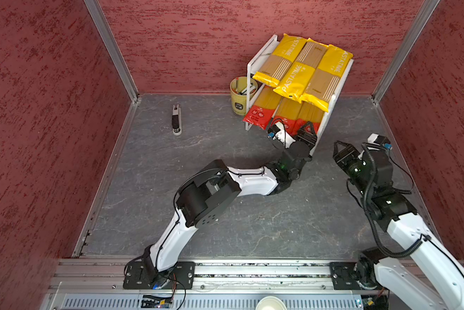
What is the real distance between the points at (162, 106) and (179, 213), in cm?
73.0
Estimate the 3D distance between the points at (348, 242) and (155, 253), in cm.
59.3
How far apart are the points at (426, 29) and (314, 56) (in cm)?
47.2
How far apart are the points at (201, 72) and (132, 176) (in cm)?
52.6
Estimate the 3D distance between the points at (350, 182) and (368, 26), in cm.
63.6
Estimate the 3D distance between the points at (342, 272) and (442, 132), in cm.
57.4
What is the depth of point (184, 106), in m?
1.192
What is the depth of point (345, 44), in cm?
104.3
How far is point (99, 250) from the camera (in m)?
0.800
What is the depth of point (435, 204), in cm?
90.0
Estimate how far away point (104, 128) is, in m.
1.025
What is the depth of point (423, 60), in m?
0.968
